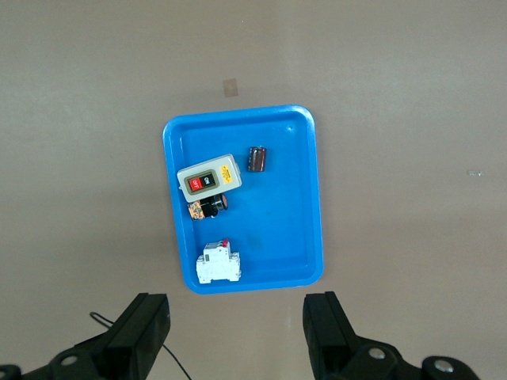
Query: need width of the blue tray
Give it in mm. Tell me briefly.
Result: 262 millimeters
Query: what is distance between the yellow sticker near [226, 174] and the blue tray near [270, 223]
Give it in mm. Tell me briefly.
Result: Estimated: 137 millimeters.
